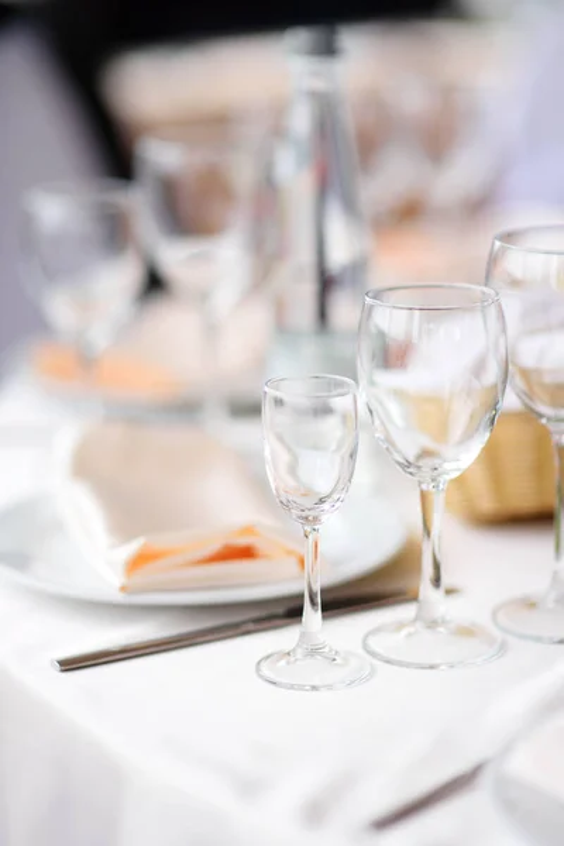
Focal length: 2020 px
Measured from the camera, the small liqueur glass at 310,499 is 920 millimeters away.
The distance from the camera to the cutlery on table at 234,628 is 983 millimeters.
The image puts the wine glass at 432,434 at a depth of 935 millimeters.
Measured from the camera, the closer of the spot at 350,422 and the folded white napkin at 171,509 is the spot at 350,422.
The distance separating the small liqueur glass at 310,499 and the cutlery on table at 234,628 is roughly 97 millimeters.
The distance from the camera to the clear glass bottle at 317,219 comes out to 1348 millimeters.
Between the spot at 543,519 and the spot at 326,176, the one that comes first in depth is the spot at 543,519.
